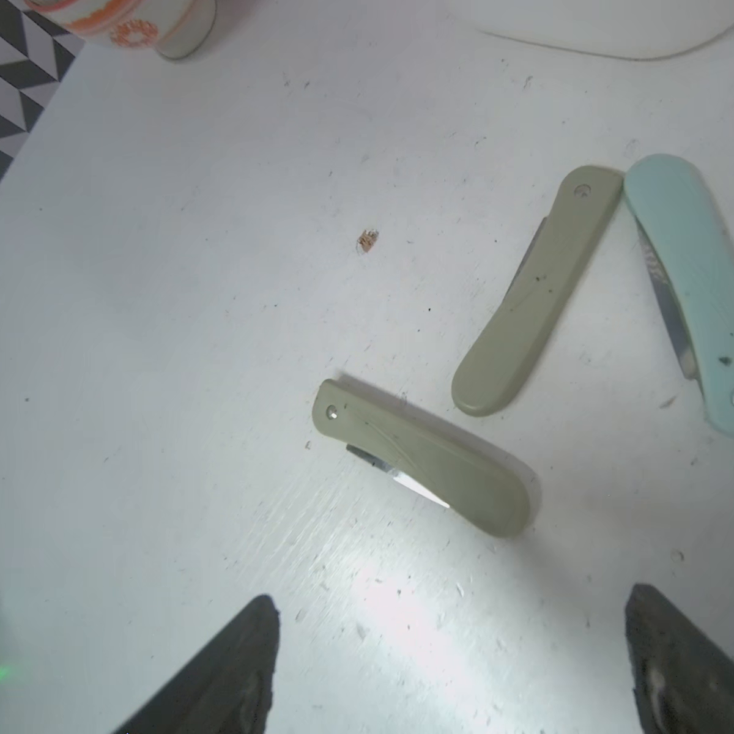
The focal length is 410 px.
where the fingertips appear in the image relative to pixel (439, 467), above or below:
below
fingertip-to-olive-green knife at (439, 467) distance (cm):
6.6
